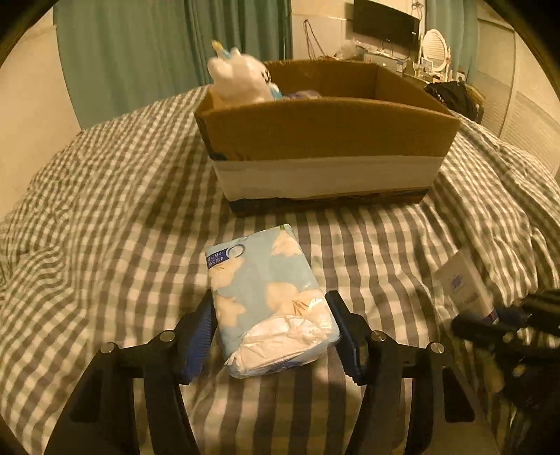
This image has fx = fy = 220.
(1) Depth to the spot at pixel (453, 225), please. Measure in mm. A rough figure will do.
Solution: 164
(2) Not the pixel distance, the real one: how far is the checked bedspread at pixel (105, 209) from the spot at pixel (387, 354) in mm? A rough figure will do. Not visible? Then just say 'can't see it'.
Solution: 287
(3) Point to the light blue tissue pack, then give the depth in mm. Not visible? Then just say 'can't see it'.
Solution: (259, 272), 101 mm
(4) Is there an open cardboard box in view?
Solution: Yes.
